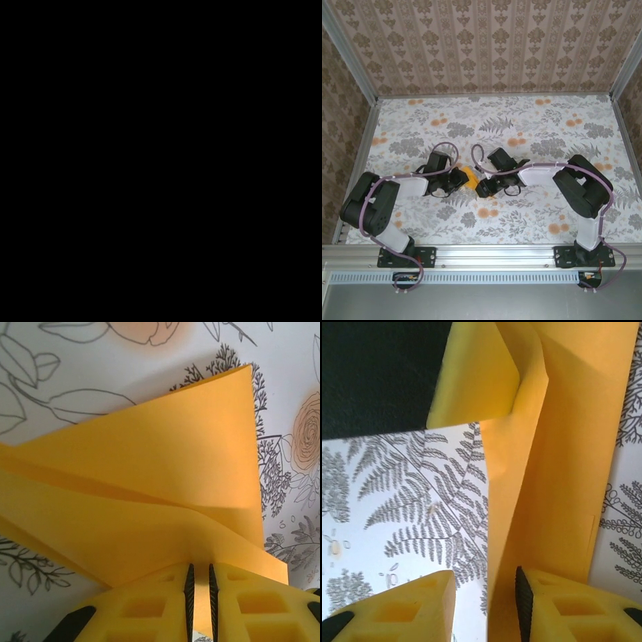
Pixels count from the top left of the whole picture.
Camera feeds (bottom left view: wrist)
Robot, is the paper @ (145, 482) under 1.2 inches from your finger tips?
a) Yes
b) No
b
